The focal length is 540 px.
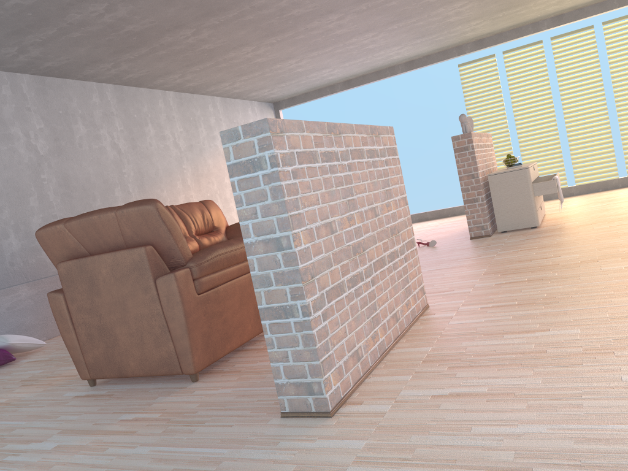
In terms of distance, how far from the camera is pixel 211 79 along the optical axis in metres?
6.91

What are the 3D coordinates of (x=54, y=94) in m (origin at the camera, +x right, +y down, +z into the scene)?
(-2.62, -1.42, 5.48)

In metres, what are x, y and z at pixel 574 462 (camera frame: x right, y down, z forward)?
(0.64, 0.56, 1.33)

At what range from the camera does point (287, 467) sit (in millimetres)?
1609

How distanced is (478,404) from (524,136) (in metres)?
6.88

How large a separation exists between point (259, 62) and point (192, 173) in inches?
67.6

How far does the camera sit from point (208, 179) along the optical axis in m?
7.52

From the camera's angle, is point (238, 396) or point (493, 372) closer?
point (493, 372)

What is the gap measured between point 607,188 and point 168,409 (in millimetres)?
7071

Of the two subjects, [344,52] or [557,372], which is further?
[344,52]

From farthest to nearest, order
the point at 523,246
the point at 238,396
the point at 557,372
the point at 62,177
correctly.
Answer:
the point at 62,177
the point at 523,246
the point at 238,396
the point at 557,372

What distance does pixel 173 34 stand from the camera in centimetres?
498

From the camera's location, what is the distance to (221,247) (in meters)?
2.83

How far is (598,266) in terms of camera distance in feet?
10.7

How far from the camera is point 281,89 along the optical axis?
8.44 m

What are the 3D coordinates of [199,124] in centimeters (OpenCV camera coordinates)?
(-158, -153, 752)

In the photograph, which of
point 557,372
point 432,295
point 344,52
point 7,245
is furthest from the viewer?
point 344,52

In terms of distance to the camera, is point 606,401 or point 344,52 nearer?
point 606,401

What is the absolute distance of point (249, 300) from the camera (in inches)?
120

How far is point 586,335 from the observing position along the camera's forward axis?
218cm

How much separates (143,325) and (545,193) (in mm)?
4146

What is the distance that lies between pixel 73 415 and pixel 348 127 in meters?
1.84

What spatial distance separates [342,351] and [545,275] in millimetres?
1821
